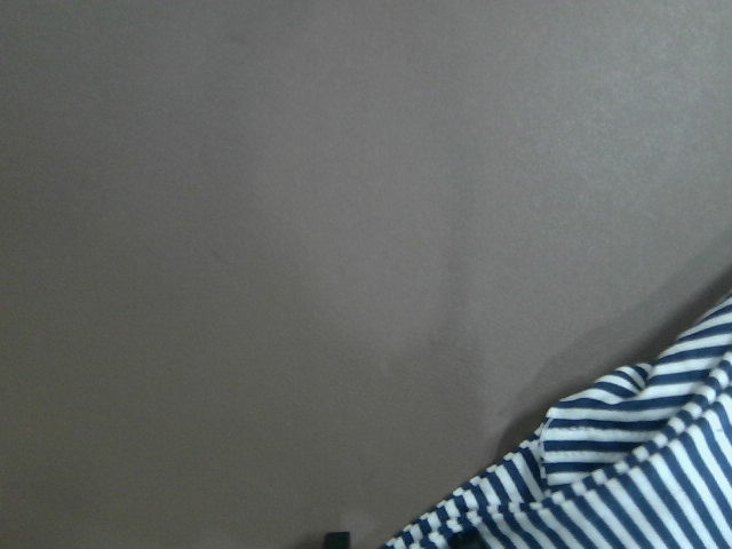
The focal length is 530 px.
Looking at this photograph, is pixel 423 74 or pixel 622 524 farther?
pixel 423 74

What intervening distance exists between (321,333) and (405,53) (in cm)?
9.3

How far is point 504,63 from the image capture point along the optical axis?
174 millimetres

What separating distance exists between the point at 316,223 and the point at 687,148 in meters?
0.127

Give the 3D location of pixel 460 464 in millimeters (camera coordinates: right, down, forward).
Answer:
(29, 58, 165)

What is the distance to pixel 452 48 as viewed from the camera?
0.172 meters

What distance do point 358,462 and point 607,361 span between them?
0.281ft

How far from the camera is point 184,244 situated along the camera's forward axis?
161mm

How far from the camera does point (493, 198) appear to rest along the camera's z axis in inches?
6.73

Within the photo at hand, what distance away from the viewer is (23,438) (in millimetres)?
153

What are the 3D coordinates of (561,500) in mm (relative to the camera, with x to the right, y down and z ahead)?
(54, 62, 148)

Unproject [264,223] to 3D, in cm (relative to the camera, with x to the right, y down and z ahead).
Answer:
(-3.1, -1.7, 16.4)

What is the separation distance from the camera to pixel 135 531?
0.155 m

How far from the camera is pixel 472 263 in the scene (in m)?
0.169

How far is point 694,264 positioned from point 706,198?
23mm

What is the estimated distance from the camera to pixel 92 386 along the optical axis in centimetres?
15.6

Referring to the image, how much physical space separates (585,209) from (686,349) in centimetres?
5.2

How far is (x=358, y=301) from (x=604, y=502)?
89mm

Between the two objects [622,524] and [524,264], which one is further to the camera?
[524,264]

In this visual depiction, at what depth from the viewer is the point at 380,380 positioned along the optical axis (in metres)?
0.164
